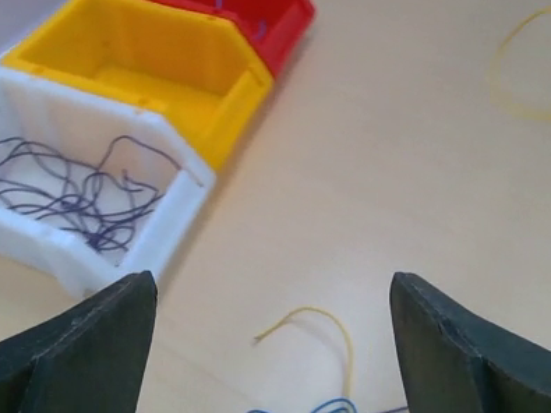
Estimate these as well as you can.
- If the yellow plastic bin seen at (x=184, y=64) were pushed a little toward the left edge of the frame, would it get farther from the centre?
1) no 2) yes
- 2) yes
- Rotate the picture 90 degrees clockwise: which edge, top or bottom, is the white plastic bin seen at (x=11, y=103) now closer to?
1) top 2) bottom
- 1) top
